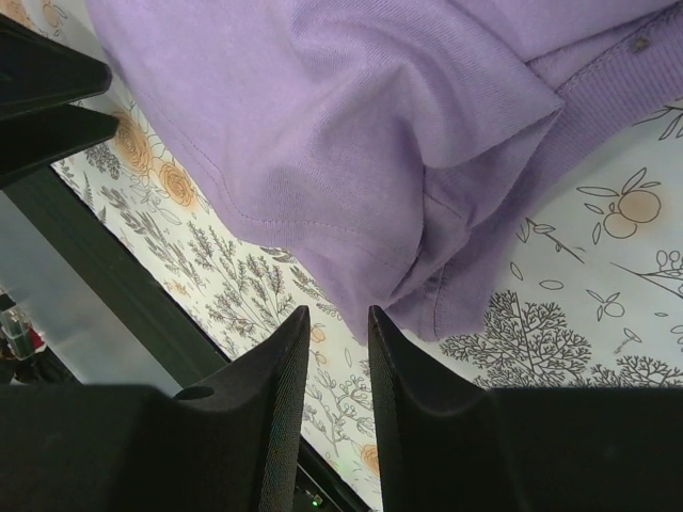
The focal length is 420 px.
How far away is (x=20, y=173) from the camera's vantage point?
0.21 m

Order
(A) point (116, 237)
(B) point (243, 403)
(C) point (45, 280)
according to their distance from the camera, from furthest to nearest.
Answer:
(C) point (45, 280), (A) point (116, 237), (B) point (243, 403)

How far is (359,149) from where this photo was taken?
0.398 feet

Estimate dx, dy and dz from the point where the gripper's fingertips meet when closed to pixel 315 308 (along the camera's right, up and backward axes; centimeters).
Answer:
(-1.3, -0.7, -8.0)

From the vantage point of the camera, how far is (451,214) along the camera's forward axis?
0.13 metres

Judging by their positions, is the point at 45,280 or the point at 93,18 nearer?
the point at 93,18

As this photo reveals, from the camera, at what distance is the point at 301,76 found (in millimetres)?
128

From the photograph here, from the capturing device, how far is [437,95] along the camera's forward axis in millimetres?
106

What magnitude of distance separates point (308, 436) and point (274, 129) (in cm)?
24.8

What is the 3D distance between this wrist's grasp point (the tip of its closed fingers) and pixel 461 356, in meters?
0.07

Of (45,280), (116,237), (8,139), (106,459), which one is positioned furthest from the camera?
(45,280)

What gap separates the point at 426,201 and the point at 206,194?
10.9 cm

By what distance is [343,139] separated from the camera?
119 millimetres

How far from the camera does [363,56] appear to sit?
0.11 m

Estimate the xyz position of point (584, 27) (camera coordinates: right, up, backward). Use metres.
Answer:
(0.056, 0.054, -0.095)

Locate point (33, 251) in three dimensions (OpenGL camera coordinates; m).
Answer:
(-0.367, 0.011, -0.493)

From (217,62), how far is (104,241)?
25.8cm

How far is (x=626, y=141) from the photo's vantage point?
111 mm

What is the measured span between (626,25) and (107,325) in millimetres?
518

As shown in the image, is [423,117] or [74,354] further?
[74,354]

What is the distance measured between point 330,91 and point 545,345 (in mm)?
120

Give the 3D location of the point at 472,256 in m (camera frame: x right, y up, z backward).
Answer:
(0.047, 0.001, -0.149)

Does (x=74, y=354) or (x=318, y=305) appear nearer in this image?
(x=318, y=305)

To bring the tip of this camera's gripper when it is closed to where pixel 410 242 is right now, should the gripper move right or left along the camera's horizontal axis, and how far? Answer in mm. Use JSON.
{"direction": "right", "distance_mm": 24}

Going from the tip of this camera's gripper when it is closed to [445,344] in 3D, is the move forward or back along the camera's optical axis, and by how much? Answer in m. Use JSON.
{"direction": "forward", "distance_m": 0.037}

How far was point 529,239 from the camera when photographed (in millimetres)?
140

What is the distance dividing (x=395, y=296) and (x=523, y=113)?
3.07 inches
